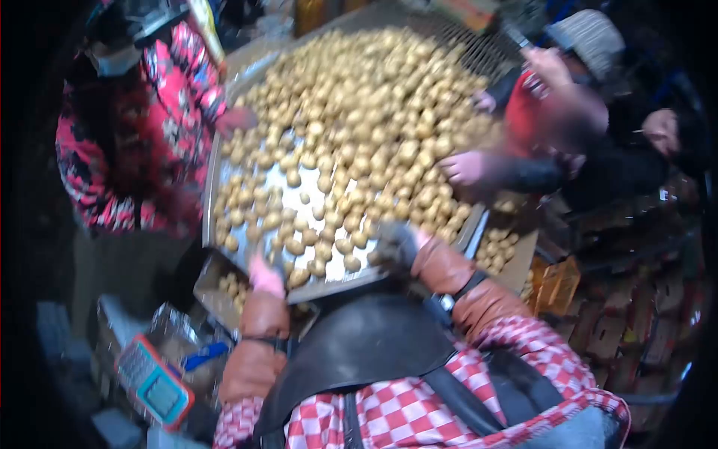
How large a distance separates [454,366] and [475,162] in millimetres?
546

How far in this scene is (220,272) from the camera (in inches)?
29.48

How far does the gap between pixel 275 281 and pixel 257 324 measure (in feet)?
0.356

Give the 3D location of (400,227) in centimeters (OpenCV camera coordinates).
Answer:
(5.6, 0.5, 47.9)

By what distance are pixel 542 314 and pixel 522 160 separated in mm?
742

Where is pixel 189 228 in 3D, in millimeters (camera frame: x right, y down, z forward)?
(-668, 14, 635)

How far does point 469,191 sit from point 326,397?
65.2cm

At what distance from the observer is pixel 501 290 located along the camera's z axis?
1.198ft

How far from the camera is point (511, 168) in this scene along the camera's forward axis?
1.785 ft

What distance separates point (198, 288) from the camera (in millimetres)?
623

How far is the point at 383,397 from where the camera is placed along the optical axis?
15.4 centimetres

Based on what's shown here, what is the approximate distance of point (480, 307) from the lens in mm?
358

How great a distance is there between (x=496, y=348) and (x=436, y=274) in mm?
205

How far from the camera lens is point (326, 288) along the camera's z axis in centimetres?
56.9

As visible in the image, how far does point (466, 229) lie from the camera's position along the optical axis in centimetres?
66.0

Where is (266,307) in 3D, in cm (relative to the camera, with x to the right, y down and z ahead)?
(-22.0, 16.8, 40.9)

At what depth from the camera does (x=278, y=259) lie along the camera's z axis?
505mm
